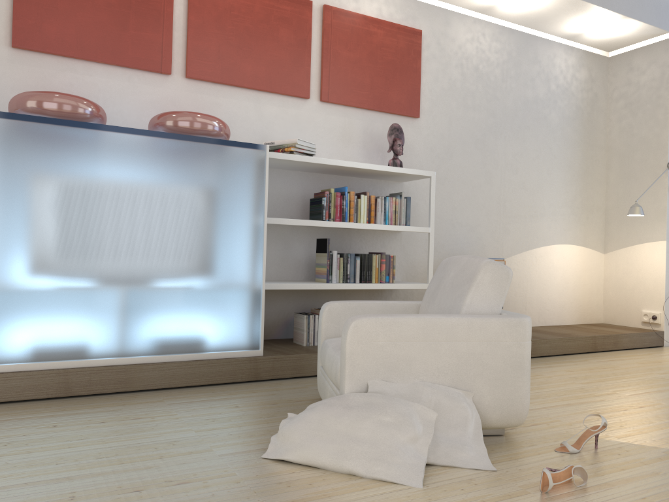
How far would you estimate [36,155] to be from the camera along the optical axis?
10.4 feet

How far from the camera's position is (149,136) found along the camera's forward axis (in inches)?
136

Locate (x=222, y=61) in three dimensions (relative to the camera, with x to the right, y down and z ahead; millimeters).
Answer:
(-840, -1422, 4341)

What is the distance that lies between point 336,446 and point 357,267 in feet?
7.57

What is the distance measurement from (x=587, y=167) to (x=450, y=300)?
4301mm

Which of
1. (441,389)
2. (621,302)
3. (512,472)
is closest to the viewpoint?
(512,472)

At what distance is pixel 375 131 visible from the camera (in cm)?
506

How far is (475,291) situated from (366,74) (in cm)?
280

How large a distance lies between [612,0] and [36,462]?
19.5ft

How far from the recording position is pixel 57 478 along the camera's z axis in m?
2.11

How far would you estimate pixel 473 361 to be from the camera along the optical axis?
2.62 meters

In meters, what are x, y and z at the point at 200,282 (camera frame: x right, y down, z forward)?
(-0.84, 0.19, 3.62)

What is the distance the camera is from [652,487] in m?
2.18

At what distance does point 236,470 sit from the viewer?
2.23 m

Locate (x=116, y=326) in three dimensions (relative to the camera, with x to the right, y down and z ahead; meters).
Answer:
(-1.27, 0.44, 3.38)

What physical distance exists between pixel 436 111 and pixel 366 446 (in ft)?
12.6

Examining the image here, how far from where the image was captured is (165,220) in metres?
3.52

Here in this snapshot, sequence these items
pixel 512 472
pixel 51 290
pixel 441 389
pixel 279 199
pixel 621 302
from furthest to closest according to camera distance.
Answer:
pixel 621 302 > pixel 279 199 > pixel 51 290 > pixel 441 389 > pixel 512 472

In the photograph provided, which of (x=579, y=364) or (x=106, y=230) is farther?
(x=579, y=364)

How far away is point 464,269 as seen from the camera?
2935 millimetres

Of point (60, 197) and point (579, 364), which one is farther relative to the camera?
point (579, 364)

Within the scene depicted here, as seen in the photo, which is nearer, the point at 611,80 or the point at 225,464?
the point at 225,464

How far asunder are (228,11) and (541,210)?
369cm
